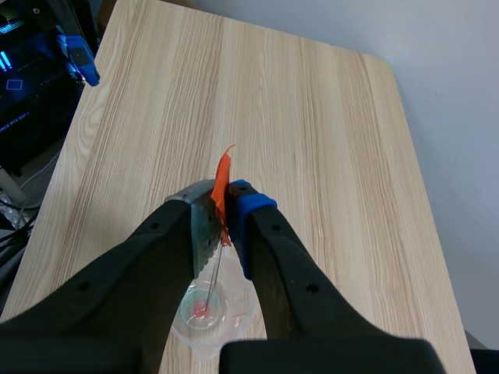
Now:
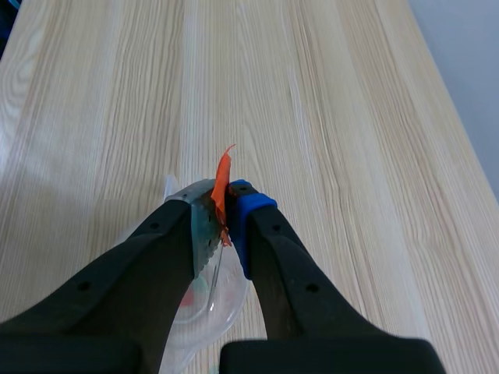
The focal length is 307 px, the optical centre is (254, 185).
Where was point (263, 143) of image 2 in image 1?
[270, 196]
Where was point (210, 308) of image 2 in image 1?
[221, 320]
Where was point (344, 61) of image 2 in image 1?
[340, 133]
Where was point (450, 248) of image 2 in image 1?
[403, 294]
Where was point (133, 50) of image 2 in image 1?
[177, 107]
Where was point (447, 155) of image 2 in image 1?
[411, 219]
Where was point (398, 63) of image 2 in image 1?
[382, 139]
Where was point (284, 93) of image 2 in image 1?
[290, 156]
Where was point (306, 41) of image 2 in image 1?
[312, 113]
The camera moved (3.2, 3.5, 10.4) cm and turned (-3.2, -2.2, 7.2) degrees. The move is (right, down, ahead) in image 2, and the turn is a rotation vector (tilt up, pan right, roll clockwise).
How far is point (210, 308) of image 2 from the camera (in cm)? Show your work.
Match in image 1: (221, 320)
Lens distortion: small
With the camera's turn undone = (221, 320) rotated by (3.2, 2.2, -7.2) degrees = (249, 302)
Shift in x = 249 - 210 = 39 px
Pixels from centre = 249 - 254 = -5 px
Depth = (focal length · move right - pixels from centre · move ahead) / shift = (307 · 3.2 - (-5) · 10.4) / 39 = (982.4 - (-52)) / 39 = 1034.4 / 39 = 26.5 cm
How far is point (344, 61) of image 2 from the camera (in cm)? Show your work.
Match in image 1: (340, 133)
Lens distortion: small
With the camera's turn undone = (340, 133) rotated by (3.2, 2.2, -7.2) degrees = (345, 103)
Shift in y = 103 - 61 = 42 px
Pixels from centre = 103 - 185 = -82 px
Depth = (focal length · move down - pixels from centre · move ahead) / shift = (307 · 3.5 - (-82) · 10.4) / 42 = (1074.5 - (-852.8)) / 42 = 1927.3 / 42 = 45.9 cm
